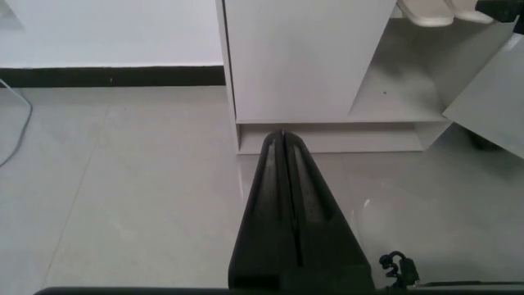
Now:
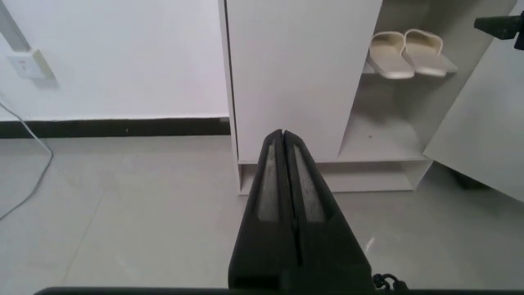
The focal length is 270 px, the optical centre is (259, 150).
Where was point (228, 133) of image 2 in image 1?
[223, 84]
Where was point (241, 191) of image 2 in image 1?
[240, 150]
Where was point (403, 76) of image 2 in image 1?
[438, 23]
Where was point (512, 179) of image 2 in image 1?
out of view
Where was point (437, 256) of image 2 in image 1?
[441, 220]
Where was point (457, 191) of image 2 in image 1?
[470, 152]
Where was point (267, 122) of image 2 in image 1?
[269, 78]
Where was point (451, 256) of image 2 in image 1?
[456, 221]
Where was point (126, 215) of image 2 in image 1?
[118, 176]
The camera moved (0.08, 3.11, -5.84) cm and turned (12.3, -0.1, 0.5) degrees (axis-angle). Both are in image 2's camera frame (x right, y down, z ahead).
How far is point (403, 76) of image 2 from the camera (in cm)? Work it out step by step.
Same point in image 1: (438, 23)
Lens distortion: small
Corrected for the turn = (438, 23) rotated by (-12.3, 0.1, -0.5) degrees = (425, 87)
Shift in x = 425 - 403 = 22 px
Pixels from centre = 425 - 259 = 166 px
Depth = (focal length * move right - pixels from centre * move ahead) / shift = (270 * 0.08 - 166 * (-5.84)) / 22 = (21.6 - (-969.44)) / 22 = 991.04 / 22 = 45.0 cm
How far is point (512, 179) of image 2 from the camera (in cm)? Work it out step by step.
Same point in image 1: out of view, so can't triangulate
Depth ~ 49.4 cm
